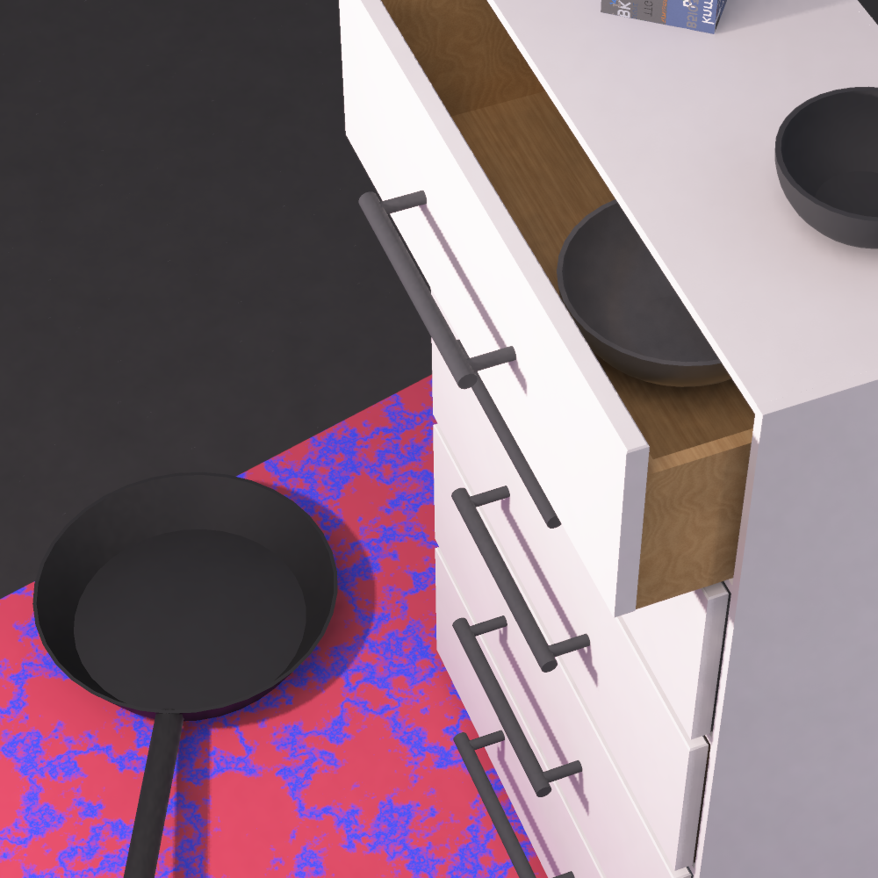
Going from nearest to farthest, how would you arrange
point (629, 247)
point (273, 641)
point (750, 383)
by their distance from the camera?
point (750, 383) < point (629, 247) < point (273, 641)

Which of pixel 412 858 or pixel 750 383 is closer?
pixel 750 383

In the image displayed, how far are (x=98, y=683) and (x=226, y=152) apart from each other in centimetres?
148.7

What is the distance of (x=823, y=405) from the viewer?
1148 millimetres

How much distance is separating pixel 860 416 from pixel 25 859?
87.0 centimetres

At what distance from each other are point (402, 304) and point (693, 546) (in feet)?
6.161

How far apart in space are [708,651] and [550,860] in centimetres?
50.2

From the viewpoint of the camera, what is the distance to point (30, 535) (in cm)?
282.6

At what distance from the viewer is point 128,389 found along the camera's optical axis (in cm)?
297.7

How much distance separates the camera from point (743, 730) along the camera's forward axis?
1.341m

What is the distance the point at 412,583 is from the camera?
1961 mm

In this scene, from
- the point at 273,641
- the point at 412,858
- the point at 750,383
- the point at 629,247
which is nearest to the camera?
the point at 750,383

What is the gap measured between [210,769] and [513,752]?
245 mm

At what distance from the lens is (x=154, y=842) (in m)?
1.726

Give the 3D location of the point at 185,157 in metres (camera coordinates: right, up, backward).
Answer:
(-0.342, 0.379, -3.257)

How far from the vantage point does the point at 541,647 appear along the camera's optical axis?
147.6 cm

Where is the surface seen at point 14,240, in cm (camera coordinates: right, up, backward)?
(-55.4, 26.0, -315.4)

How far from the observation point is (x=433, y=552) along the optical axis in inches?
78.01

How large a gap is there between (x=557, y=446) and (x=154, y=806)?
63.4 cm

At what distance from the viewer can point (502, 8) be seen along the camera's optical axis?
133.7 cm

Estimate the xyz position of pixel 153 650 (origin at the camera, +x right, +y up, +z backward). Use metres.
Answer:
(-0.226, -0.167, -1.914)

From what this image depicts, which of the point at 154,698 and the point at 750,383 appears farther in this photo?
the point at 154,698
